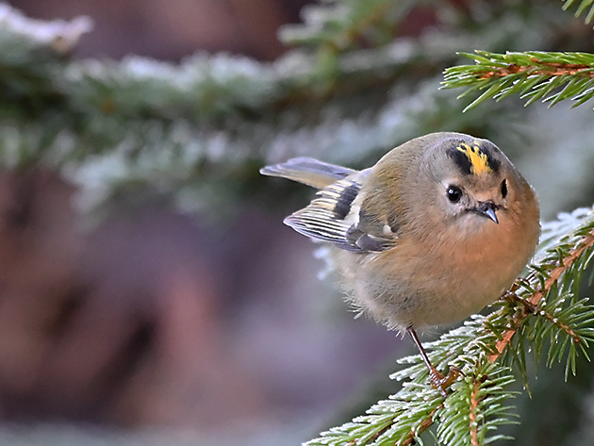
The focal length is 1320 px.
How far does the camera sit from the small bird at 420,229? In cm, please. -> 35.7
